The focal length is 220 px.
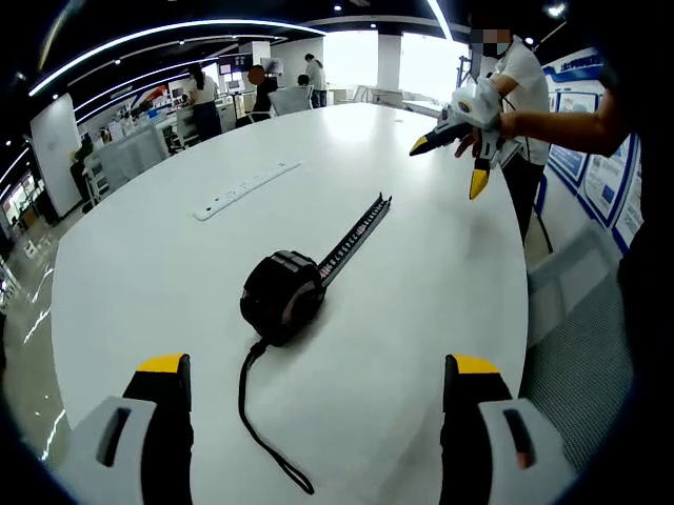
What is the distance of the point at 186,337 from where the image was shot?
8.51 inches

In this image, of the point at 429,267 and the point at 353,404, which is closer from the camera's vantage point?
the point at 353,404

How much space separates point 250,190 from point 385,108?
5.477ft

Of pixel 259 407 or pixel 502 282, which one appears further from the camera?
pixel 502 282

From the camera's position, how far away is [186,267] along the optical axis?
0.291m

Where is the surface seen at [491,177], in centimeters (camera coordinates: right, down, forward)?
(58.9, -28.4, 60.5)

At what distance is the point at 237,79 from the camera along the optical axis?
2.509 m

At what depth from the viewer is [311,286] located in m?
0.214

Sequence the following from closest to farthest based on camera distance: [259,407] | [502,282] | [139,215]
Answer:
[259,407], [502,282], [139,215]

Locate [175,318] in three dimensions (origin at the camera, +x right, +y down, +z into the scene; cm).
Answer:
(-19.6, 8.0, 23.2)

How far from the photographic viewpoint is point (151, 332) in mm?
211

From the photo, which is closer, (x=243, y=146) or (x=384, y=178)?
(x=384, y=178)

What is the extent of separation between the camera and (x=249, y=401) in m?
0.176

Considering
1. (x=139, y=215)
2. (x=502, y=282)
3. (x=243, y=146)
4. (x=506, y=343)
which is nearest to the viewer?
(x=506, y=343)

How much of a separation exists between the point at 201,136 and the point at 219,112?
1.809 feet

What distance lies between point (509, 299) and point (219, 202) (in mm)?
558

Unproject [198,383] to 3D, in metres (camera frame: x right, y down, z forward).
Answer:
(-0.137, 0.136, 0.180)

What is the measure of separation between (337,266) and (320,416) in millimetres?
184

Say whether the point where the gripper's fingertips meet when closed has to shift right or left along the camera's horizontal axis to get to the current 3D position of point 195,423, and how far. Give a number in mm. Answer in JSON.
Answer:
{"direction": "left", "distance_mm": 137}

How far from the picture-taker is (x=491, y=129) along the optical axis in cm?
24.2

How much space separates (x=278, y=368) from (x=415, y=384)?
14.2 cm

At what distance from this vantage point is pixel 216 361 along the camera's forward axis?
0.659ft

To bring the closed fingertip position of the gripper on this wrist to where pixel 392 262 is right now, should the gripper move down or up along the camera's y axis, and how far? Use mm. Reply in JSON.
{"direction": "up", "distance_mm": 50}

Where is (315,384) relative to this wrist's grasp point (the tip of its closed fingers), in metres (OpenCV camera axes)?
(-0.015, 0.067, 0.077)

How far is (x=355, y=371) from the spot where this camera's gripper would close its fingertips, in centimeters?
10.8

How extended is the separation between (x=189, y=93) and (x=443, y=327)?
3251 millimetres

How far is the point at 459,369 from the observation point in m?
0.079
